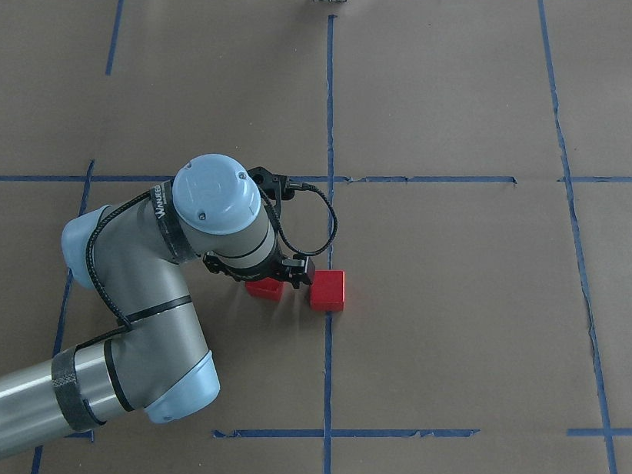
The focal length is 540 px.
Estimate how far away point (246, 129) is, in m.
0.931
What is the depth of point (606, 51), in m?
0.991
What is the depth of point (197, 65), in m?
0.980
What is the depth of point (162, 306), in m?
0.521
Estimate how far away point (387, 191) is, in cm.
89.4
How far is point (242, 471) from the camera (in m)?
0.738
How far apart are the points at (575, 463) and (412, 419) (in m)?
0.231
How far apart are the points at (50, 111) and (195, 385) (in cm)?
66.5
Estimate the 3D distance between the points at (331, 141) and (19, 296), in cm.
55.1
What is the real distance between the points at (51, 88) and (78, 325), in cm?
44.3
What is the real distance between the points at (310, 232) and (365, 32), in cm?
41.6
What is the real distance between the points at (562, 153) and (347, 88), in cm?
39.1
